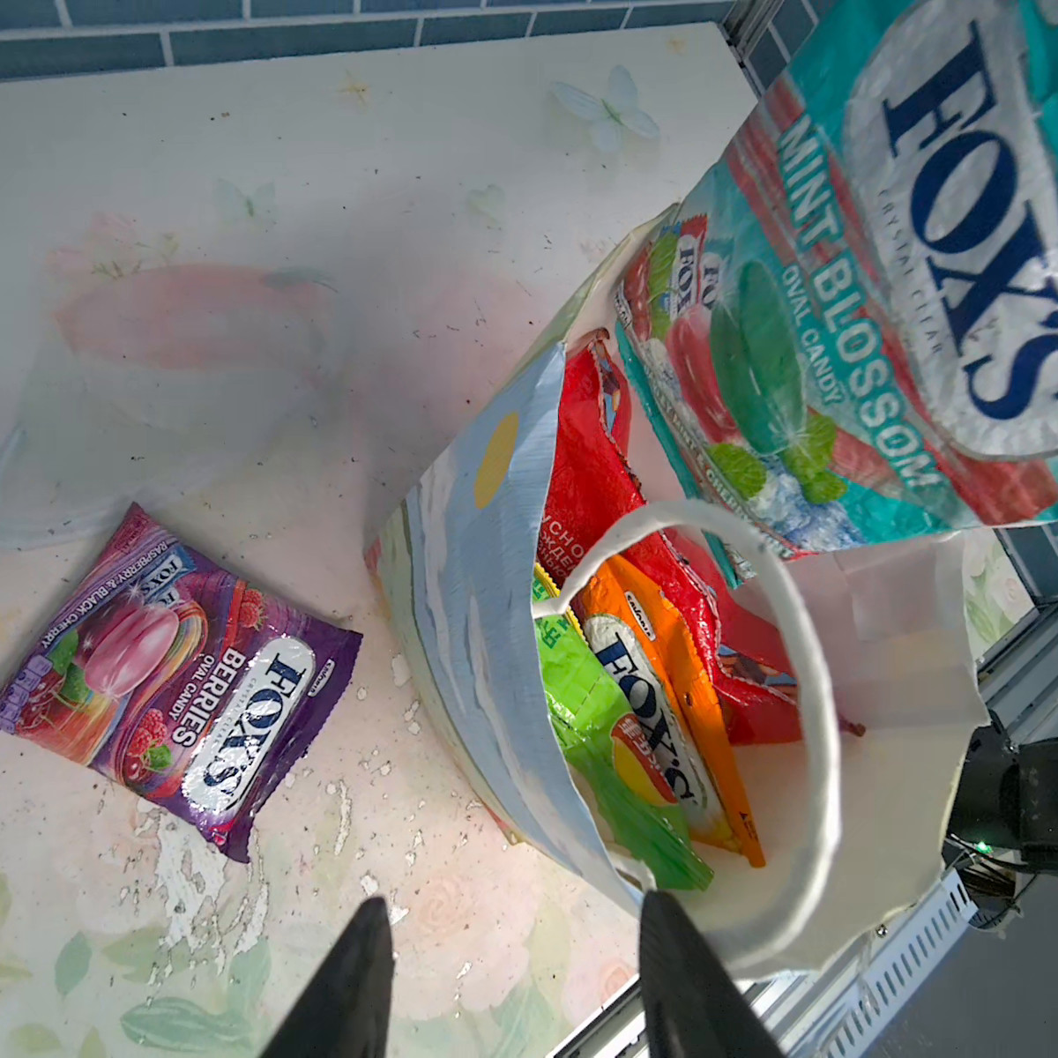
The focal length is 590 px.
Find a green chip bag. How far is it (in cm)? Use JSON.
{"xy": [603, 743], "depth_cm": 25.1}
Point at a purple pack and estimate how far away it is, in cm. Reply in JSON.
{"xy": [180, 681], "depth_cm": 33.1}
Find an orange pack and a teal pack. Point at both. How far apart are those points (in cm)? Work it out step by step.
Orange pack: pixel (638, 637), depth ~ 26.2 cm
Teal pack: pixel (897, 365), depth ~ 15.2 cm
Gap in the image plane ~ 8.7 cm
Depth gap = 26.2 - 15.2 = 11.0 cm
Total distance = sqrt(gap in the image plane**2 + depth gap**2) = sqrt(8.7**2 + 11.0**2) = 14.0 cm
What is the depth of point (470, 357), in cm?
47.9
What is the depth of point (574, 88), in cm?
58.8
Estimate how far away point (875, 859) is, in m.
0.19
